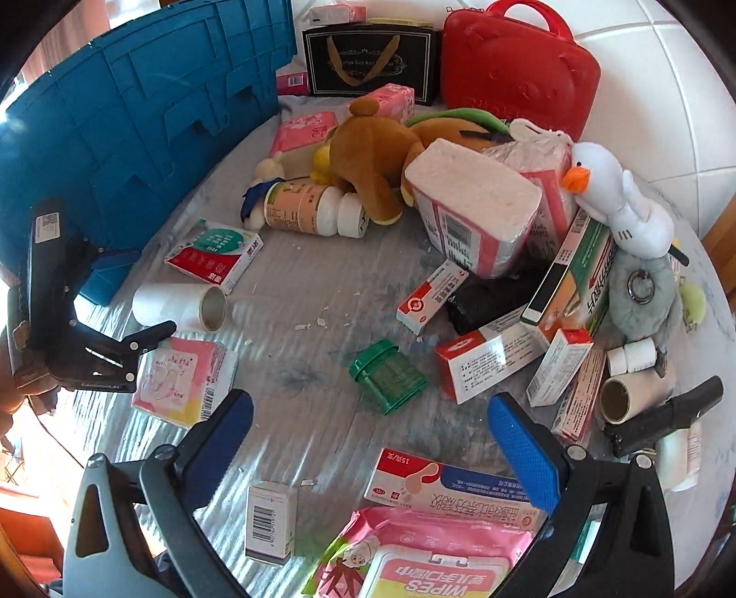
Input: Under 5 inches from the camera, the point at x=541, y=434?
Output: yes
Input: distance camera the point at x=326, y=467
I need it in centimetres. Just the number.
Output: 18.9
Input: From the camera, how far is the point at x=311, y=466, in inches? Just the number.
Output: 7.4
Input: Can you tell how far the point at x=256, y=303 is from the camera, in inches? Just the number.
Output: 10.1
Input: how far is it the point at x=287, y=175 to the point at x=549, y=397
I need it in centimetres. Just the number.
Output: 37.6
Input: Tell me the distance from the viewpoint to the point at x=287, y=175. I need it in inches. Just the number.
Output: 12.7
